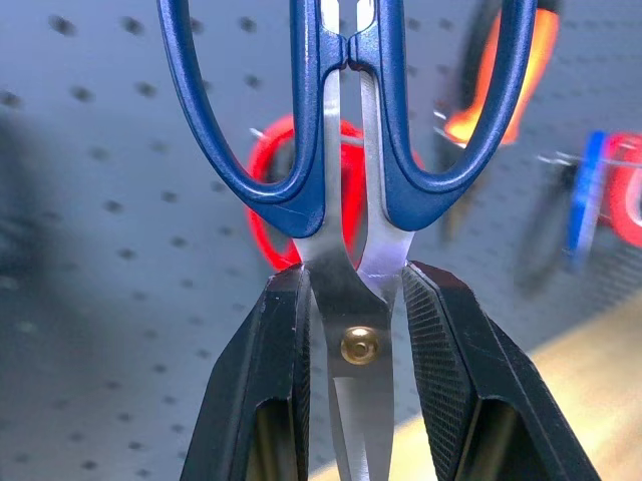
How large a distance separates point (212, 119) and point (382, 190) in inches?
1.56

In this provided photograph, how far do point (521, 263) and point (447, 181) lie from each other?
337 mm

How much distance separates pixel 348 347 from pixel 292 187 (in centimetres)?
4.5

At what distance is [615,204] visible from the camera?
1.083ft

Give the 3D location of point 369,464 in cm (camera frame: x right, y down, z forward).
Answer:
(1.4, 6.3, 11.2)

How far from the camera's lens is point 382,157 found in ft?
0.278

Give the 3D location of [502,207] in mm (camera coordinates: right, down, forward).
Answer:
(153, -30, 331)

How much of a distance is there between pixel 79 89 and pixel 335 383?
16.4 cm

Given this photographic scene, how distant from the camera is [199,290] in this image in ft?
0.765

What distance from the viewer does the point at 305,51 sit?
0.268 ft

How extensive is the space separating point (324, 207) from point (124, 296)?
6.72 inches

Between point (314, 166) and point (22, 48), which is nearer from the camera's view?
point (314, 166)

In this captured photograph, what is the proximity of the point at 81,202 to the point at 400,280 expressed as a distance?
0.162 m

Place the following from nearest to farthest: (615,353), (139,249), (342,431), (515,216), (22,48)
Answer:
(342,431), (22,48), (139,249), (515,216), (615,353)

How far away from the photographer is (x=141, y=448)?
0.267 metres

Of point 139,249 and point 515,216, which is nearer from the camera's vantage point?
point 139,249

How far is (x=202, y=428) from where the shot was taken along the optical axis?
0.058m

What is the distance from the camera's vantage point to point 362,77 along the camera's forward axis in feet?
0.286

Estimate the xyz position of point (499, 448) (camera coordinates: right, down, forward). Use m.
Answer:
(0.027, 0.032, 0.060)

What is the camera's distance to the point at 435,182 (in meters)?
0.085

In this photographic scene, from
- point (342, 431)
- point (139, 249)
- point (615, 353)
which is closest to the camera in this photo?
point (342, 431)

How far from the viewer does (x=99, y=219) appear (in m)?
0.194

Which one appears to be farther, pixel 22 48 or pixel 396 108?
pixel 22 48
